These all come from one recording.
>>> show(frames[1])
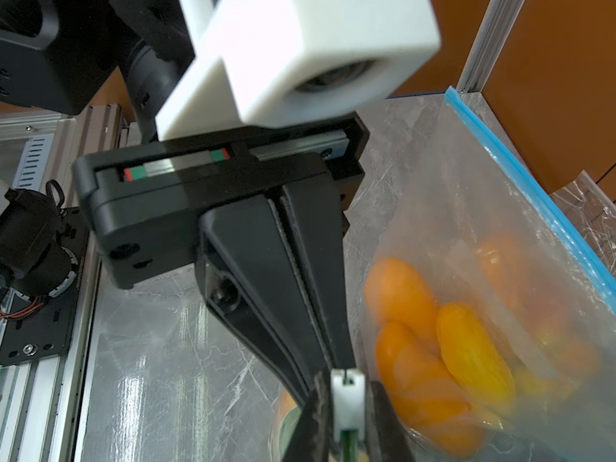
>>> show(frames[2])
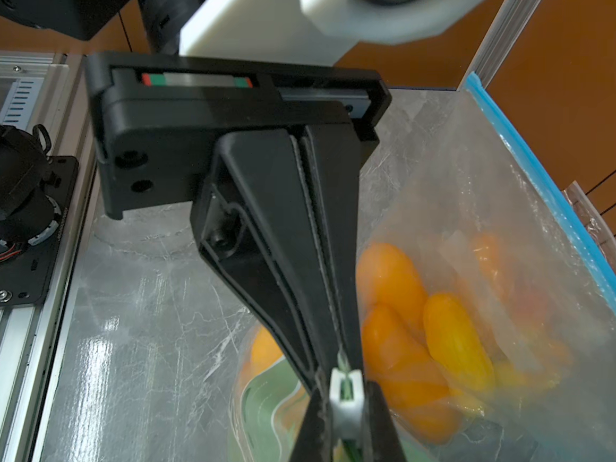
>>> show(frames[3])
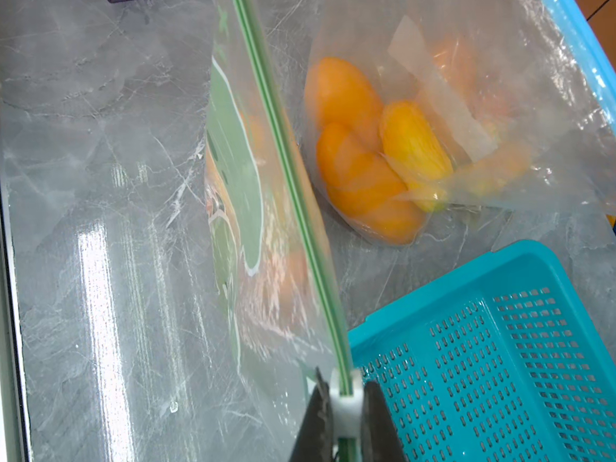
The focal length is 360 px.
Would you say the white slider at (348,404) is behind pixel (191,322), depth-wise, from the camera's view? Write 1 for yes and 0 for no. 0
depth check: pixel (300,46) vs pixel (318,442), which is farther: Pixel (300,46) is the more distant one.
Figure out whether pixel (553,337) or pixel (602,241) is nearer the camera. Pixel (553,337) is nearer the lens.
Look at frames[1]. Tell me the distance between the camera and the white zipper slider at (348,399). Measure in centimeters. 9.3 cm.
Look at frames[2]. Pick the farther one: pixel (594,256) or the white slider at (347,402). Pixel (594,256) lies farther out.
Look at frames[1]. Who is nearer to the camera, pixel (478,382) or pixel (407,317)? Pixel (478,382) is the nearer one.
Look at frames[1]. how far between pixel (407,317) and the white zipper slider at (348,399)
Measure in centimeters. It comes to 33.7 cm.
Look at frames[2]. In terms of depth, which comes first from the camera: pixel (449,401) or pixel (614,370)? Pretty sure it's pixel (614,370).
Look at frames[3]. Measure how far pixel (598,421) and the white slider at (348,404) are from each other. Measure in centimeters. It's about 40.1 cm.
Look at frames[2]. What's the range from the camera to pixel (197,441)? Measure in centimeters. The camera is 40.9 cm from pixel (197,441).
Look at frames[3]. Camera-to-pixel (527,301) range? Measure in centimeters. Estimated at 36.8 cm.
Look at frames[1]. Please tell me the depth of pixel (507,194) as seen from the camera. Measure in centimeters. I'd estimate 23.6 cm.
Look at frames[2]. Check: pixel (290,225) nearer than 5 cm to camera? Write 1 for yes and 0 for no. 0
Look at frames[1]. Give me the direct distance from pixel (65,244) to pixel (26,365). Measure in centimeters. Around 14.5 cm, point to point.
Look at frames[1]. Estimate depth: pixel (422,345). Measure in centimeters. Its depth is about 39.9 cm.
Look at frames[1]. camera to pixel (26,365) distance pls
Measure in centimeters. About 47.3 cm from the camera.
